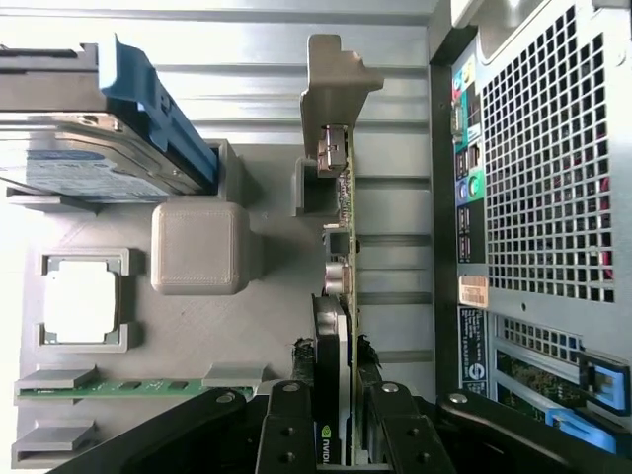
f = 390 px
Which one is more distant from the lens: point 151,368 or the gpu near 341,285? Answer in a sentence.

Of the two, point 151,368 and the gpu near 341,285, the farther is point 151,368.

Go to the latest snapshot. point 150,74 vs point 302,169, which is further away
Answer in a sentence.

Between point 150,74 and point 302,169, the more distant from the lens is point 302,169.

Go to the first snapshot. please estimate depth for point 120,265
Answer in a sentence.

The camera is separated from point 120,265 by 24.4 cm.

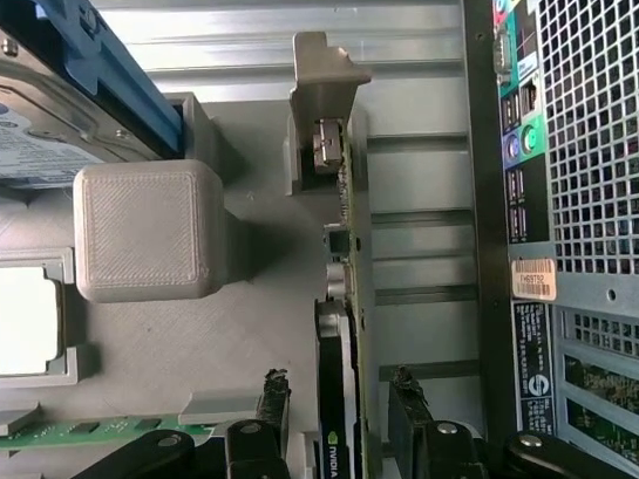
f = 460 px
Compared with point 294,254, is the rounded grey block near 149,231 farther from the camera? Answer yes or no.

no

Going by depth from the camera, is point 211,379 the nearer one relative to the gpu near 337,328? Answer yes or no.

no

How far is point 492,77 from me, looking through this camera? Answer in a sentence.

The distance between the lens and point 492,77 is 22.7 cm.

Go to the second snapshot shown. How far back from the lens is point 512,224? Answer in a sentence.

From the lens, point 512,224 is about 21.9 cm away.

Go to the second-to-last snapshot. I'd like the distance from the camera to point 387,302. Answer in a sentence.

Point 387,302 sits 26.6 cm from the camera.

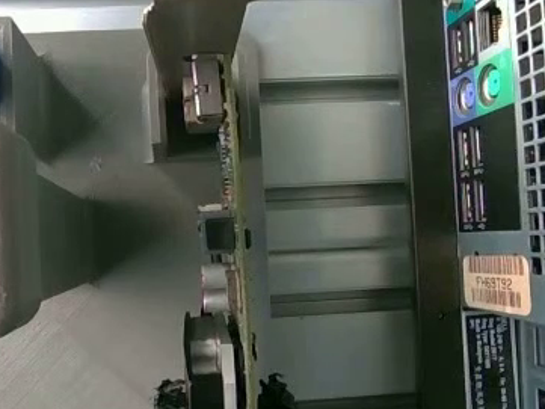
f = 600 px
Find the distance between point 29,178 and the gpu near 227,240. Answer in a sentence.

A string stretched from point 29,178 to the gpu near 227,240 would measure 6.5 cm.

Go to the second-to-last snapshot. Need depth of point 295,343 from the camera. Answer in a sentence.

The range from the camera to point 295,343 is 23.1 cm.

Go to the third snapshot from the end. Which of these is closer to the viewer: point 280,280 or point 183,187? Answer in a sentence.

Measured from the camera, the closer of point 280,280 and point 183,187 is point 183,187.

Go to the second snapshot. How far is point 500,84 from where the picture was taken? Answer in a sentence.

Relative to the camera, point 500,84 sits at a depth of 21.9 cm.

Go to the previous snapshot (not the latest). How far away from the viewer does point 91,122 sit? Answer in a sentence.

The scene depth at point 91,122 is 13.6 cm.

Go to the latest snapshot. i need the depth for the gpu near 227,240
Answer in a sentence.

The distance between the camera and the gpu near 227,240 comes out to 14.0 cm.

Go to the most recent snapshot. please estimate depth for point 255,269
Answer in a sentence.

The depth of point 255,269 is 21.9 cm.

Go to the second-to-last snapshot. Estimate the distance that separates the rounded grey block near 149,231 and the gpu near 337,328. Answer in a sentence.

Measured in 3D, the distance from the rounded grey block near 149,231 to the gpu near 337,328 is 8.5 cm.

